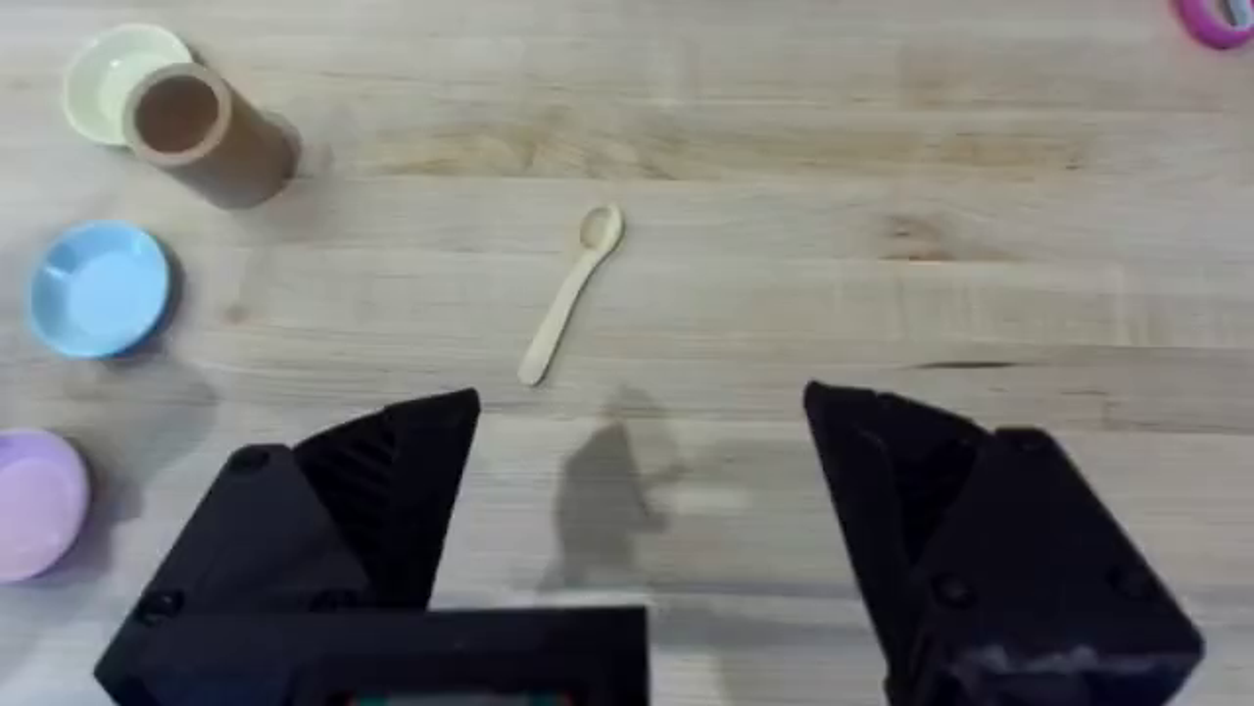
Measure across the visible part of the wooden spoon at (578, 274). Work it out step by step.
True size ≈ 11.2 cm
Edges: (524, 383), (614, 204)
Size in pixels = √((614 - 524)² + (383 - 204)²) = 200 px
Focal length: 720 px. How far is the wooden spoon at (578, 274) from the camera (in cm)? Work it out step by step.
Depth = focal length × true size / size in pixels = 720 × 11.2 / 200 = 40.3 cm
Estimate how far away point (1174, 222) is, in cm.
39.3
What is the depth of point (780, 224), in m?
0.402
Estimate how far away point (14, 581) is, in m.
0.378
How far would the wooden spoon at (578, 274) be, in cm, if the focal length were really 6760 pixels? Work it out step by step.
Depth = focal length × true size / size in pixels = 6760 × 11.2 / 200 = 378.6 cm
